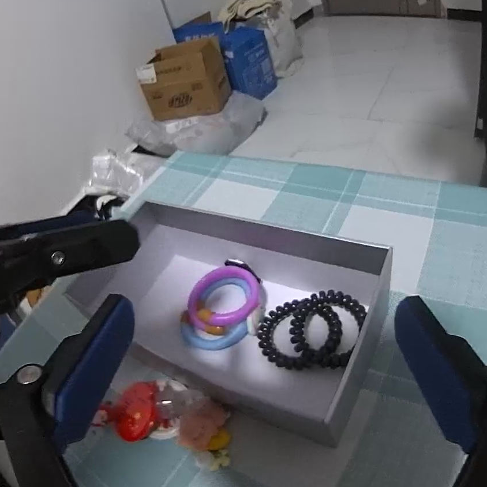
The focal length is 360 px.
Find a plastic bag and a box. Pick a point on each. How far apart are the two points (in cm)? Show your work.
Plastic bag: at (220, 134), depth ≈ 114.0 cm
Box: at (185, 81), depth ≈ 110.6 cm
Difference across the image ≈ 21.1 cm
Depth difference = 114.0 - 110.6 = 3.4 cm
Total distance = sqrt(difference across the image^2 + depth difference^2) = sqrt(21.1^2 + 3.4^2) = 21.4 cm
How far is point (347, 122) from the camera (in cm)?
120.3
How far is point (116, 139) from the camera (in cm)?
117.6
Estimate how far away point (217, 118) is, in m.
1.157
